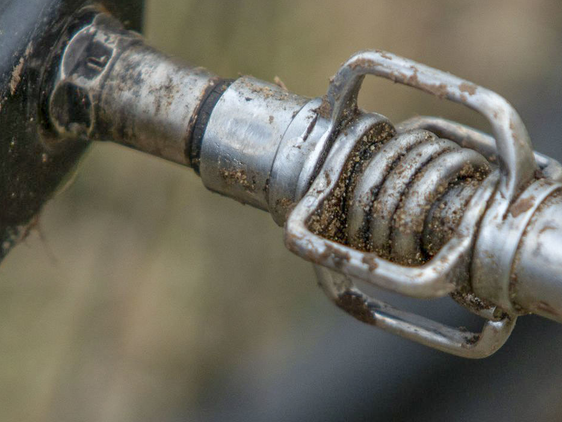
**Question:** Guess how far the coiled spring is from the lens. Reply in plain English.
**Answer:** The depth is 17.6 centimetres.

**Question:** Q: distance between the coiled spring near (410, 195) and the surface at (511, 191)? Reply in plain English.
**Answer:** 1.4 centimetres or so.

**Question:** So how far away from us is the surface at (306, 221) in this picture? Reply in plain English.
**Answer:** Depth: 17.5 centimetres.

